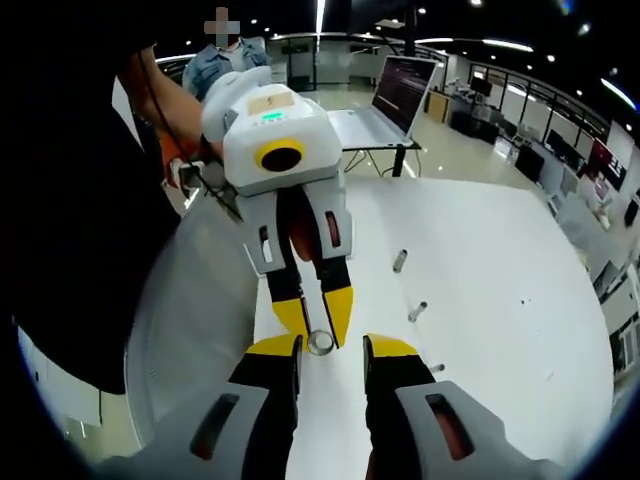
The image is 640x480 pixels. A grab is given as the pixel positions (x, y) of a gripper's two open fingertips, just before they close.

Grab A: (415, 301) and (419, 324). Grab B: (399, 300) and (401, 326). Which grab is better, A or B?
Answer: A

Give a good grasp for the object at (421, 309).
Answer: [[415, 300], [418, 326]]

